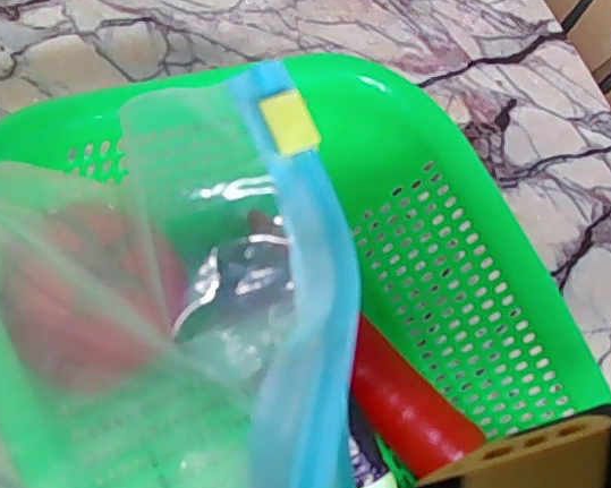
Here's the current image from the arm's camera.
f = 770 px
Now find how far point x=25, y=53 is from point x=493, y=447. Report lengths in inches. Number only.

12.9

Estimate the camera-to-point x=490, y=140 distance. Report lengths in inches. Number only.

22.2

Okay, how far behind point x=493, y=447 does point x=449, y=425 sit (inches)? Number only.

6.2

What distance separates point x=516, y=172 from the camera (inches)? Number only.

22.2

